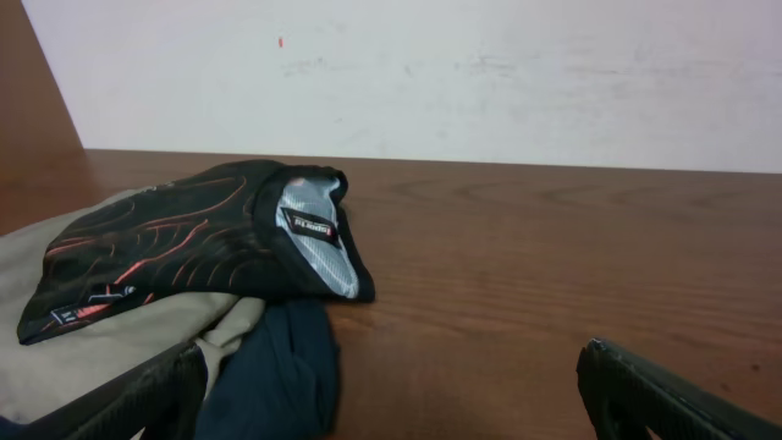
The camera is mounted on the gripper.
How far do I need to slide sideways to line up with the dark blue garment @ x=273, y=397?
6.9 cm to the left.
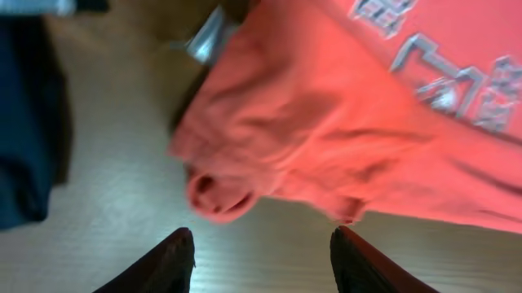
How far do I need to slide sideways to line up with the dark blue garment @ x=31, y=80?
11.5 cm to the left.
